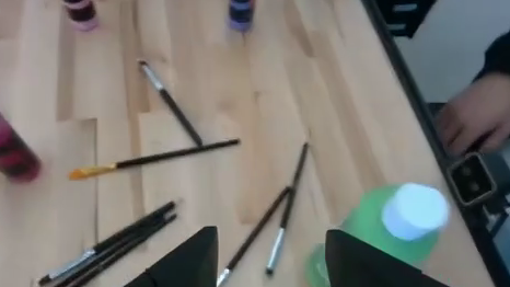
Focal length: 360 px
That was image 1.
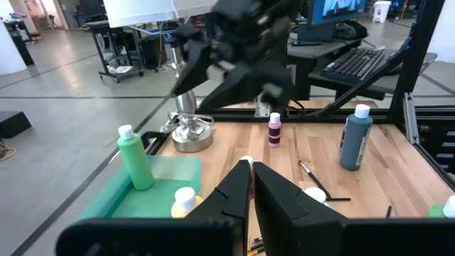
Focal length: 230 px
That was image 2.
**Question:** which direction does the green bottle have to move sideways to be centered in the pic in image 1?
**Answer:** left

